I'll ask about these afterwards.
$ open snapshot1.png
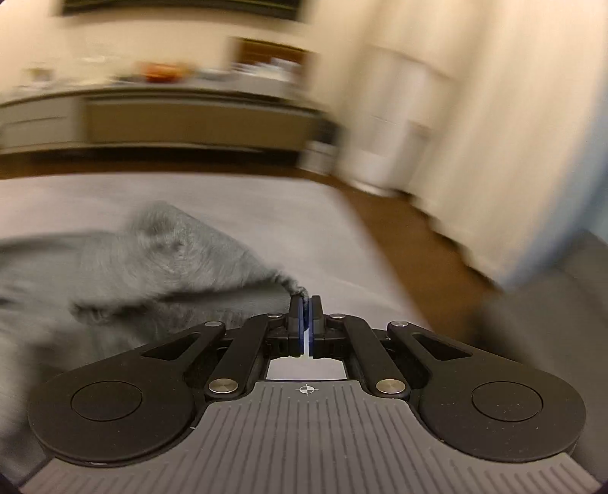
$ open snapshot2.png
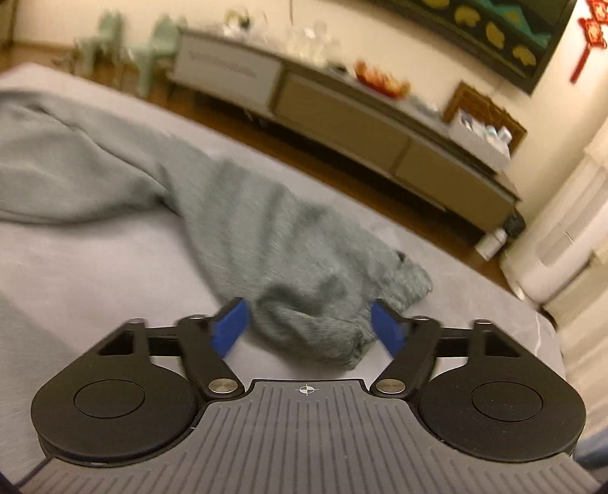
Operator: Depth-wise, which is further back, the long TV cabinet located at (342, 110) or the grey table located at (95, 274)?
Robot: long TV cabinet
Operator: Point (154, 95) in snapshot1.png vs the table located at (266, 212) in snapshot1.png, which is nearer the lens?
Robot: table located at (266, 212) in snapshot1.png
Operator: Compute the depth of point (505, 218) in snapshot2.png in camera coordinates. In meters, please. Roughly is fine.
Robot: 0.96
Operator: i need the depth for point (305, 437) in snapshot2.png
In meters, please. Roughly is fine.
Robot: 0.05
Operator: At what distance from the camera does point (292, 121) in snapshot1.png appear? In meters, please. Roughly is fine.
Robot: 1.14
